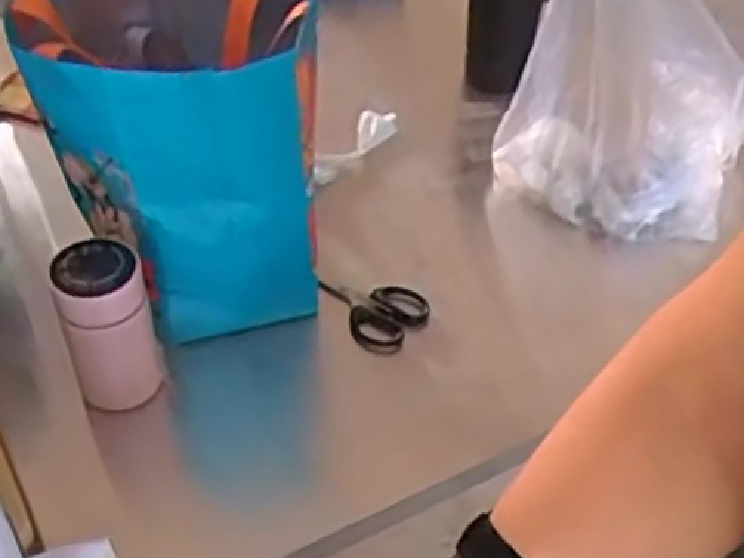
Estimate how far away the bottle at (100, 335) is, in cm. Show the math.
Edge pixels: (86, 240), (131, 410)
Real span ~ 13.0 cm
Span in pixels = sqrt((131 - 86)**2 + (410 - 240)**2) = 176 px
Focal length ~ 970 px
Distance from the camera = focal length * real span / span in pixels = 970 * 13.0 / 176 = 71.6 cm
